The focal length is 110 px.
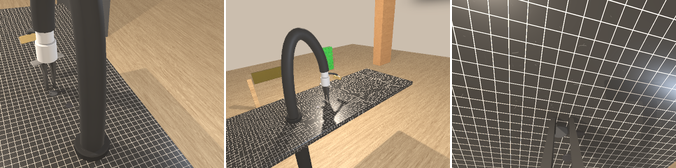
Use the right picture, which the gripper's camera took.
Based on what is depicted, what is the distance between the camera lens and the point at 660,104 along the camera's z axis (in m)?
0.146

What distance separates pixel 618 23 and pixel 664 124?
0.168 metres

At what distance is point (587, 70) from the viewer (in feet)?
0.398

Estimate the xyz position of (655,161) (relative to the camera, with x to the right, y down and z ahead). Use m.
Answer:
(0.180, 0.153, 0.213)

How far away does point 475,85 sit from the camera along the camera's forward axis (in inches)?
5.01

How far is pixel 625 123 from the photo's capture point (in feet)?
0.533

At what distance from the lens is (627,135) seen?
0.175 meters

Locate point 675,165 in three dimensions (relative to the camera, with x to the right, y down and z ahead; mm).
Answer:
(1693, 1236, 1638)

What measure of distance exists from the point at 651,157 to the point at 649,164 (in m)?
0.026

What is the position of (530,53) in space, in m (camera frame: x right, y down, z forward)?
(-0.034, -0.032, 0.111)

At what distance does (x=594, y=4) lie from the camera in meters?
0.093

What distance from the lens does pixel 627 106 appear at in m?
0.147

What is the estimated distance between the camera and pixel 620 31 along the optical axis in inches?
4.06

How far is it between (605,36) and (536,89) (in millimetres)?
94

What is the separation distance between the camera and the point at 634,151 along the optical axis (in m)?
0.197
